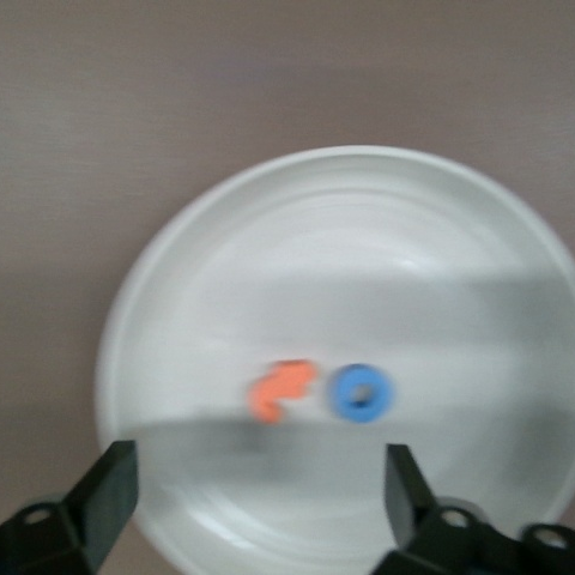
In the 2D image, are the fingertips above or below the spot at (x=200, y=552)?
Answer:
above
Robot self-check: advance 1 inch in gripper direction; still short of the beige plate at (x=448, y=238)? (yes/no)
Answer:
yes
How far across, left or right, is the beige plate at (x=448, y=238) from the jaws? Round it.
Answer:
7 centimeters to the right
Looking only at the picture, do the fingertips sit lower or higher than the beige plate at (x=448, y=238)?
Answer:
lower
